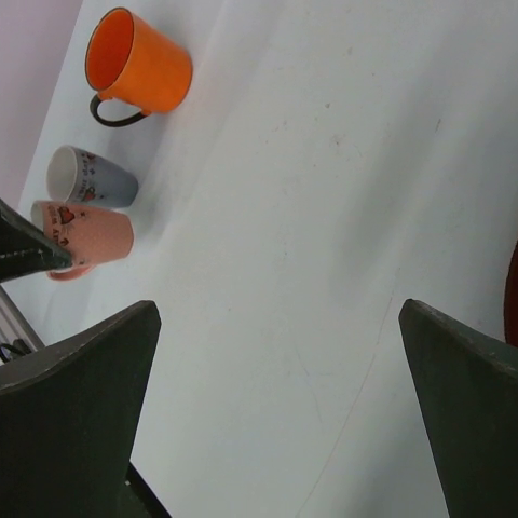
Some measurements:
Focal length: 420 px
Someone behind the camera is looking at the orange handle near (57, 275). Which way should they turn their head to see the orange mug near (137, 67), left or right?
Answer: right
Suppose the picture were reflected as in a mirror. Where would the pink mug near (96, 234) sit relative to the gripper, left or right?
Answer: right
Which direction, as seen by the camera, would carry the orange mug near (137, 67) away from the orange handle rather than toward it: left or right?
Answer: right
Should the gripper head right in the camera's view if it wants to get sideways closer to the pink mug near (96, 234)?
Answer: no
